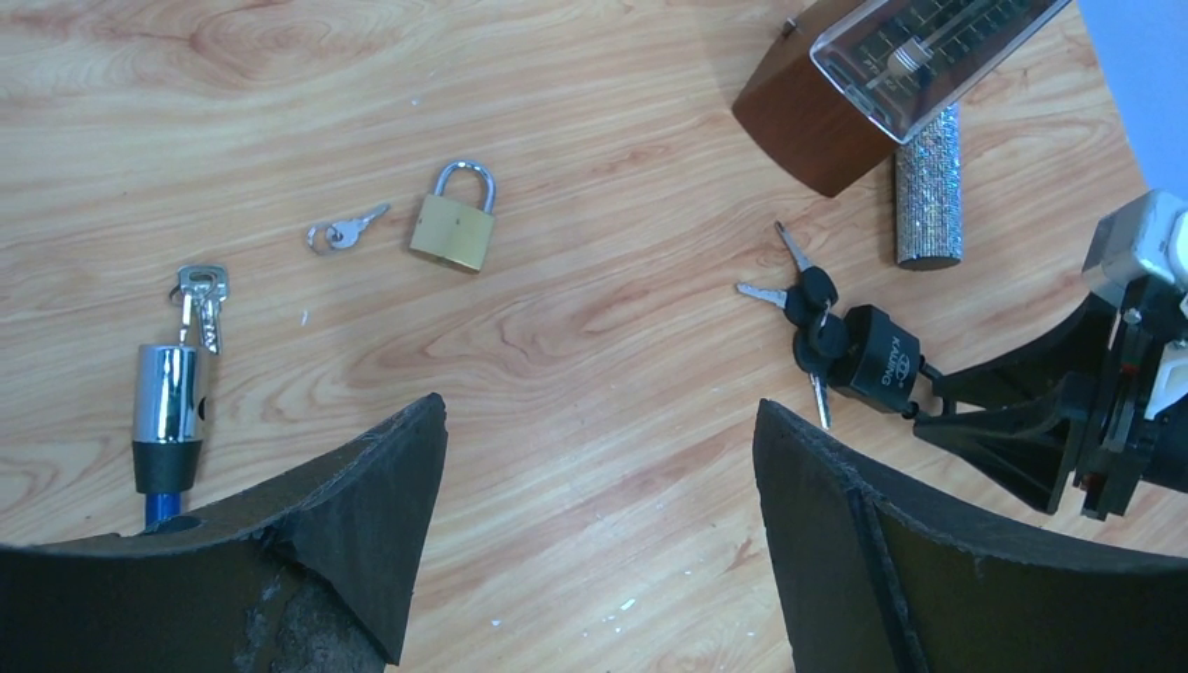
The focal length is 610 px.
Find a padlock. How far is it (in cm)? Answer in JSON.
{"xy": [451, 234], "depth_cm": 30.4}
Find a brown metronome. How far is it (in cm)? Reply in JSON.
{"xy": [872, 62], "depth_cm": 32.2}
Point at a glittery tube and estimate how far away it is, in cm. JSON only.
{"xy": [929, 241], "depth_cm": 39.0}
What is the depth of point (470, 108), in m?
0.328
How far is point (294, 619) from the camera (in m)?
0.075
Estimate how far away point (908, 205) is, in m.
0.402
